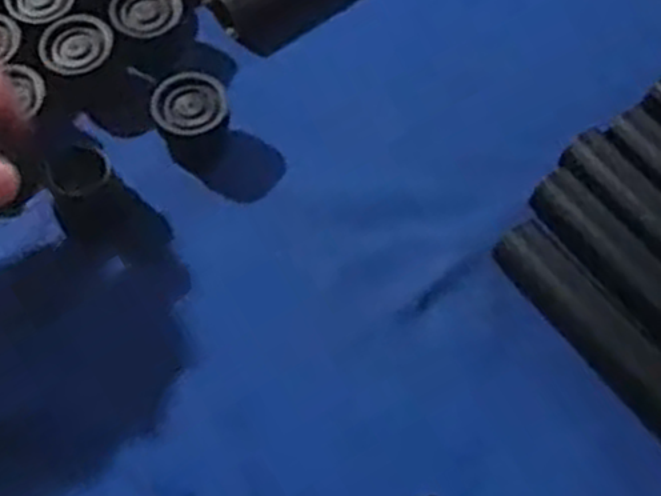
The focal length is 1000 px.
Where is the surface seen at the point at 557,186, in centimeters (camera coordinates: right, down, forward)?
(10.2, -2.8, 45.7)

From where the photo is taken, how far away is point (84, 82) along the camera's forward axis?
49.9 centimetres

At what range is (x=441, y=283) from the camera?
451 millimetres

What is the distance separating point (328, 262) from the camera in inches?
18.08

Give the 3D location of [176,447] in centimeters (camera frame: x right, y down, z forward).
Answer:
(-6.4, 8.3, 41.8)

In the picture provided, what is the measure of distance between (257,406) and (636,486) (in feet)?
0.510

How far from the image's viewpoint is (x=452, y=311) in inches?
17.47

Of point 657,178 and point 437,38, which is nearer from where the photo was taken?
point 657,178

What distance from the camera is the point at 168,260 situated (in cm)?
46.0

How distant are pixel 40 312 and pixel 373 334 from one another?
14.9cm

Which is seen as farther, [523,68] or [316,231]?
[523,68]

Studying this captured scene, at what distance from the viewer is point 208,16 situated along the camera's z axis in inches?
20.40

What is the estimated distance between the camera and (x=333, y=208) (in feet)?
1.552

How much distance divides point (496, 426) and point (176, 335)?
0.142 meters

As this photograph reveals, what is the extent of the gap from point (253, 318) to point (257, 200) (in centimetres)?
6.1

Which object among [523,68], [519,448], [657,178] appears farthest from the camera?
[523,68]

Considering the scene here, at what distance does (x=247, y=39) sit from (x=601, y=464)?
270mm

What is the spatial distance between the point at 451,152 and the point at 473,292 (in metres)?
0.079

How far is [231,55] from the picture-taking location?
518 mm

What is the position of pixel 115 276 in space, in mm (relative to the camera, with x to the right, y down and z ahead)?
(-98, 13, 454)

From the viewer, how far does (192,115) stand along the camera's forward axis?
0.461 metres

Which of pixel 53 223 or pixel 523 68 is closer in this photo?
pixel 53 223

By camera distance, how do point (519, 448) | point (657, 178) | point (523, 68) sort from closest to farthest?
point (519, 448)
point (657, 178)
point (523, 68)
